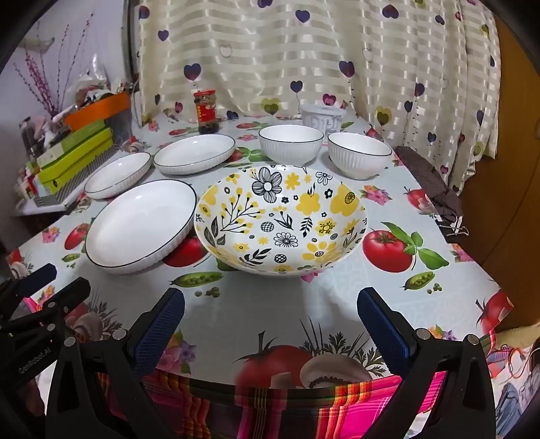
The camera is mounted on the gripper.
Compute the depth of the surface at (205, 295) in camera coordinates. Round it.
7 in

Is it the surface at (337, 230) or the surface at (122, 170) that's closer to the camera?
The surface at (337, 230)

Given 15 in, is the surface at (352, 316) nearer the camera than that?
Yes

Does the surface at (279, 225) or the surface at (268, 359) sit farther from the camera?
The surface at (279, 225)

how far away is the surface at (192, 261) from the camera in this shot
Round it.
9 in

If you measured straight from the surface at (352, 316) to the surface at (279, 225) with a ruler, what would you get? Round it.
5 in

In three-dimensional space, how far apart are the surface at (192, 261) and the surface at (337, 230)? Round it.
6 in

